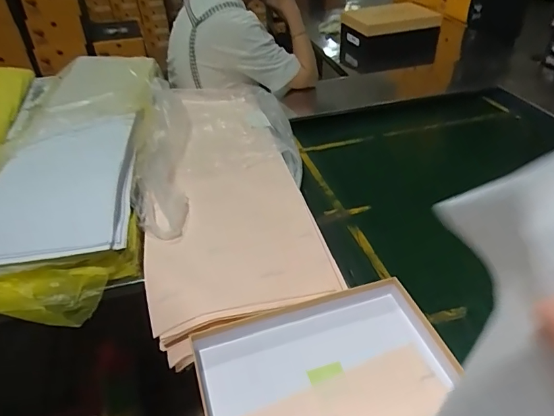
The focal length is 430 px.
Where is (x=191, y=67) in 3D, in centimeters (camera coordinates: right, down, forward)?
(-27.1, -44.6, 137.1)

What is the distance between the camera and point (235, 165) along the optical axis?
3.238 feet

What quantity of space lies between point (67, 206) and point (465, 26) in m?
1.921

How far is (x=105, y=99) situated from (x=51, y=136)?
0.216 meters

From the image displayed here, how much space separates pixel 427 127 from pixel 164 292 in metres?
0.946

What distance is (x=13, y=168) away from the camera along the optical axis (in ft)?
3.283

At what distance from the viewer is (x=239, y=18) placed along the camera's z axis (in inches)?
50.50

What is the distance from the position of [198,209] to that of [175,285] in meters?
0.209

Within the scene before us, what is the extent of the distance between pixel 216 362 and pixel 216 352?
13 mm

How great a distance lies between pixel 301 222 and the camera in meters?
0.824

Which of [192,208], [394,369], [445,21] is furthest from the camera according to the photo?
[445,21]

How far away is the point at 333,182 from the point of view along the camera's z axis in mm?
1287

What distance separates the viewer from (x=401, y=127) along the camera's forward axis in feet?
4.151

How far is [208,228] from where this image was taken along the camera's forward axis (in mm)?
831

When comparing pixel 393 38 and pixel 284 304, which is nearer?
pixel 284 304

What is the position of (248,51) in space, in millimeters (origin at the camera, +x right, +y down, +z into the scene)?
(-87, -478, 1316)

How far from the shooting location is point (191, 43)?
1358mm

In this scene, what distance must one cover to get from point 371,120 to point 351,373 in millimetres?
843

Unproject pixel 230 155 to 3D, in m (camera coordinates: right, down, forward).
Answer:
(-0.111, -0.125, 1.025)

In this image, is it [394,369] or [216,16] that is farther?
[216,16]

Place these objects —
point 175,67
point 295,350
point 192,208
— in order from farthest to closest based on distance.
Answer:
point 175,67
point 192,208
point 295,350

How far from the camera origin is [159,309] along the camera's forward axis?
672mm

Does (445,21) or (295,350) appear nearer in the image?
(295,350)
